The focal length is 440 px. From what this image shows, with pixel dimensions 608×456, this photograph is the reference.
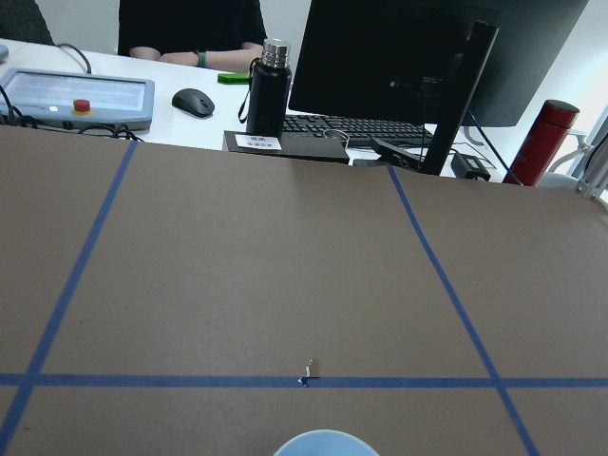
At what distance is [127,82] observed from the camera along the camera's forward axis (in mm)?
971

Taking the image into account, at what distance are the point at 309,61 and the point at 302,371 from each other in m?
0.519

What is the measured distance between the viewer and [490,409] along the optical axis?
38.4 cm

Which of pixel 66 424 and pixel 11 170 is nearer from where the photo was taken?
pixel 66 424

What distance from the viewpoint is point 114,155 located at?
592 mm

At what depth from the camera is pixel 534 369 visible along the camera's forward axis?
0.433 meters

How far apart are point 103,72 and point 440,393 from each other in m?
1.049

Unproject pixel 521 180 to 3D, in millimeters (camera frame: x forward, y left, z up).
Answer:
(854, -423, 90)

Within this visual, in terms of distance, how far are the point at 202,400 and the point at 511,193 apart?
24.24 inches

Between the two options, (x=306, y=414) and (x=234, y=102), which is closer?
(x=306, y=414)

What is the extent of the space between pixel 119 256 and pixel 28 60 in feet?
2.858

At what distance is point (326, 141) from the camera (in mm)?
845

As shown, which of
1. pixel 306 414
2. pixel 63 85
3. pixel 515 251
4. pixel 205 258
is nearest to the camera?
pixel 306 414

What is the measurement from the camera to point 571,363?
44.9cm

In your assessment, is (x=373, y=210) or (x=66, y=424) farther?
(x=373, y=210)

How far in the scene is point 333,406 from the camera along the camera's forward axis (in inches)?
14.05

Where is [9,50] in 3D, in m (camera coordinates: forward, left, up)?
(1.064, 0.719, 0.429)

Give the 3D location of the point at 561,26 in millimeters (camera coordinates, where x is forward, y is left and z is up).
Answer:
(799, -472, 367)

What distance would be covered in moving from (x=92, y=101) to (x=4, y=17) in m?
0.668

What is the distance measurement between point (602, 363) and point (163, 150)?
59.7cm

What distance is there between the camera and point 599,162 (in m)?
0.752

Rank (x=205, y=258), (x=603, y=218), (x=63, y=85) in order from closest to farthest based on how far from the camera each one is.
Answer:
(x=205, y=258)
(x=603, y=218)
(x=63, y=85)

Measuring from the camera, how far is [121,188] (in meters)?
0.534
